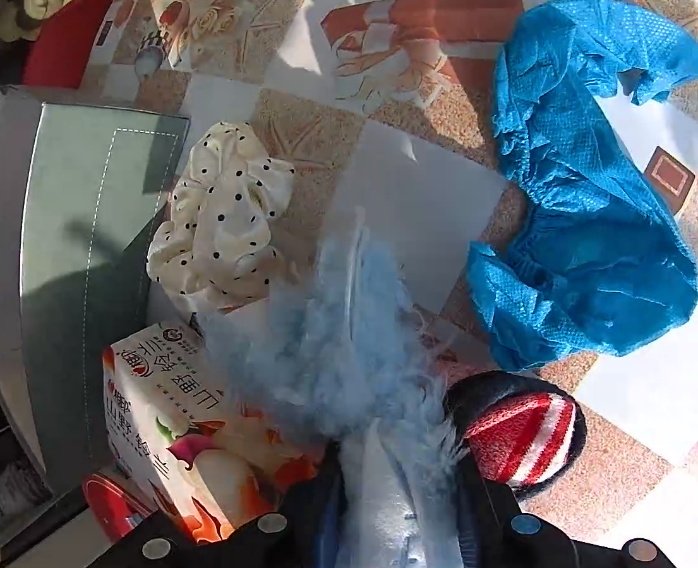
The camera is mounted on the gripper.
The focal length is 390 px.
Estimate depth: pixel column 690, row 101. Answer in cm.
Somewhere near 9.5 cm.
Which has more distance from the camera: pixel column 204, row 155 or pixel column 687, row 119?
Pixel column 204, row 155 is the farther one.
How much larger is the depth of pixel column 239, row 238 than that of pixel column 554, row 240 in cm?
Looks like 5.3 cm.
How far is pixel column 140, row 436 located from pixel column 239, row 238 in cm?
Straight line: 11.0 cm.
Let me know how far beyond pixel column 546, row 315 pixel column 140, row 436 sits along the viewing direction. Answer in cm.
Around 5.0 cm, I think.
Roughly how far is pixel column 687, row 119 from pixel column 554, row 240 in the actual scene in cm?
Roughly 7.9 cm.
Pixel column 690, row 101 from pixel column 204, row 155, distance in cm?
I get 21.8 cm.
